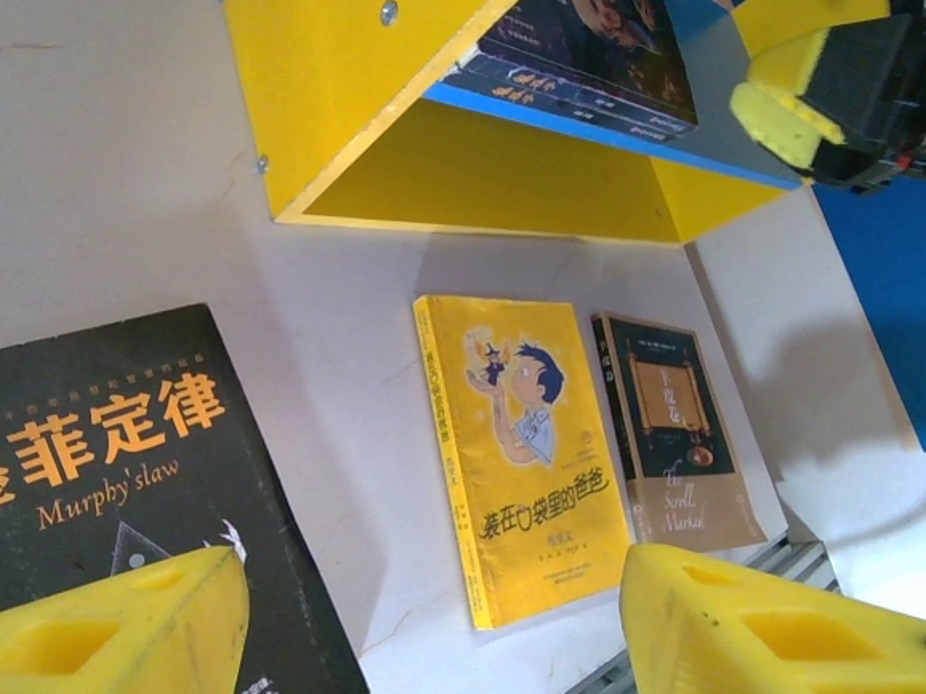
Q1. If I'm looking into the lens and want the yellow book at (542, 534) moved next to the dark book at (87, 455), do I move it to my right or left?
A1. right

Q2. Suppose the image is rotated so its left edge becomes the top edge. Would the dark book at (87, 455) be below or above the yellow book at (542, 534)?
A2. above

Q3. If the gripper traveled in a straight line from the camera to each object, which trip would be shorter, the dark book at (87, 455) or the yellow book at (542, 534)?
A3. the dark book

